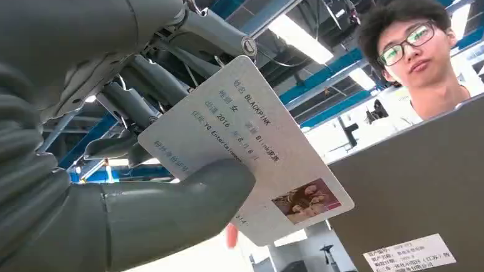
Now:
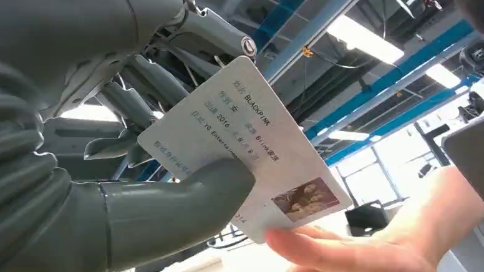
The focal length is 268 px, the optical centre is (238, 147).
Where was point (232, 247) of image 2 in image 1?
hidden
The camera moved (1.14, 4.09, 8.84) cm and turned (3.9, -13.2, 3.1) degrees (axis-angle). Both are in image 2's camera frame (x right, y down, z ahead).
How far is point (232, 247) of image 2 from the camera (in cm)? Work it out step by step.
Same point in image 1: hidden, so can't triangulate
Depth by eye ≈ 42.6 cm
